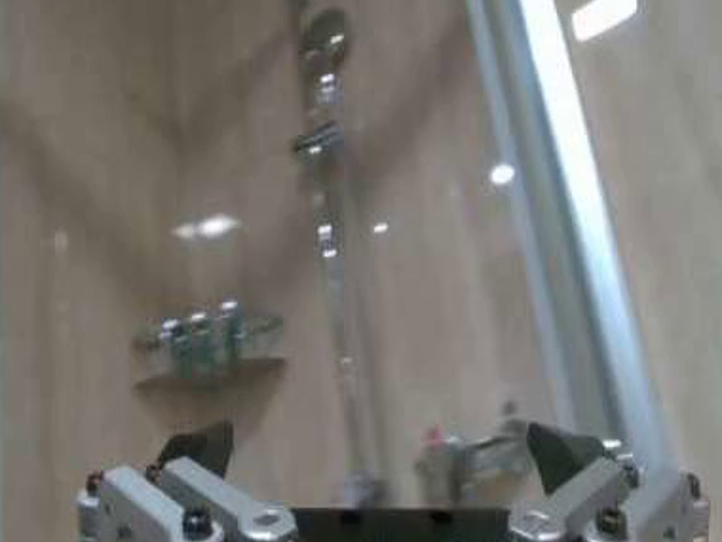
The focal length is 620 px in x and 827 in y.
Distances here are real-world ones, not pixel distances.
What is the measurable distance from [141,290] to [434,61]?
2.161 ft

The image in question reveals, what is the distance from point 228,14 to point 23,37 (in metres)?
0.440

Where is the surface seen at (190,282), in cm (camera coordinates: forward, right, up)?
(130.4, -36.2, -1.6)

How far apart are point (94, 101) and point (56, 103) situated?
0.092 metres

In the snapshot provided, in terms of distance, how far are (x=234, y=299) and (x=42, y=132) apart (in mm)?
424

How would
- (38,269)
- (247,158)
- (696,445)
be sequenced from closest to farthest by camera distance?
(696,445)
(38,269)
(247,158)

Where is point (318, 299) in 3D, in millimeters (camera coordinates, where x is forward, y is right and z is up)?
(1156, -81, -38)

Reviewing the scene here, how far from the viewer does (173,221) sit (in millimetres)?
1342

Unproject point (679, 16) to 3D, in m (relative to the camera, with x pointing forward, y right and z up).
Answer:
(0.958, 0.497, 0.300)

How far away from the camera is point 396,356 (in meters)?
1.072

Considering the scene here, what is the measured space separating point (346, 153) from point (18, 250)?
588 mm

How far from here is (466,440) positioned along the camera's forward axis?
0.996 meters

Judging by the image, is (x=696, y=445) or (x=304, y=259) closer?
(x=696, y=445)

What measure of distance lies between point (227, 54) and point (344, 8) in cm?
29.5

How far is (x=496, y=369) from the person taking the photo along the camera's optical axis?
995mm

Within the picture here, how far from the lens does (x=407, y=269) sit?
1092 millimetres

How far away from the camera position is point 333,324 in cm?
113.2

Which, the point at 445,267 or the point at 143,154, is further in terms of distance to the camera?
the point at 143,154

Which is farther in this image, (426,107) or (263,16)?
(263,16)

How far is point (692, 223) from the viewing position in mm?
912

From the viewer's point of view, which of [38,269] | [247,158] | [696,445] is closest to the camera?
[696,445]

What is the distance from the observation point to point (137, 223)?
1.251 metres

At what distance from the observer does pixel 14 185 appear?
102.9 centimetres
